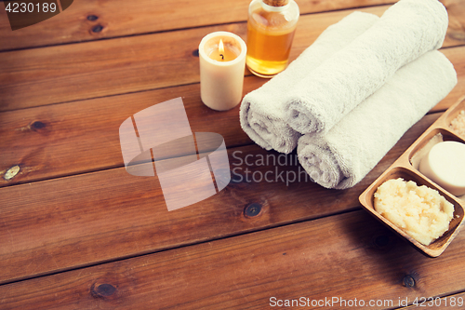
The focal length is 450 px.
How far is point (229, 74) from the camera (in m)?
0.628
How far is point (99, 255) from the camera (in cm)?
57.5
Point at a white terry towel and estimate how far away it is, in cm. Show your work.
Position in the image: (376, 123)
Endpoints: (311, 177), (450, 63)
Apparent size = √((450 − 311)² + (177 − 63)²) = 180 px
Physical size ≈ 23.9 cm
Depth = focal length × physical size / apparent size = 450 × 23.9 / 180 = 59.8 cm
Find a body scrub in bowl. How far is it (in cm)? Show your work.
Position in the image: (414, 208)
Endpoints: (377, 189), (448, 227)
Apparent size = √((448 − 377)² + (227 − 189)²) = 81 px
Physical size ≈ 10.1 cm
Depth = focal length × physical size / apparent size = 450 × 10.1 / 81 = 56.1 cm
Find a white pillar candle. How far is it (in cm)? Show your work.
Position in the image: (221, 70)
Endpoints: (220, 110), (223, 32)
Apparent size = √((223 − 220)² + (110 − 32)²) = 78 px
Physical size ≈ 11.1 cm
Depth = focal length × physical size / apparent size = 450 × 11.1 / 78 = 64.0 cm
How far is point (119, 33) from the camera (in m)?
0.778
